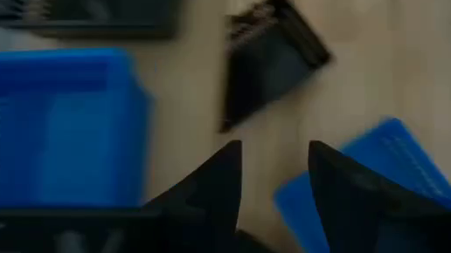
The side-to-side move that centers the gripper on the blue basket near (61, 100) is 0.164 m to the left.
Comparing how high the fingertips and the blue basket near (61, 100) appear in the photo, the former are lower.
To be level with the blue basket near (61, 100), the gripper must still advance 0.115 m.
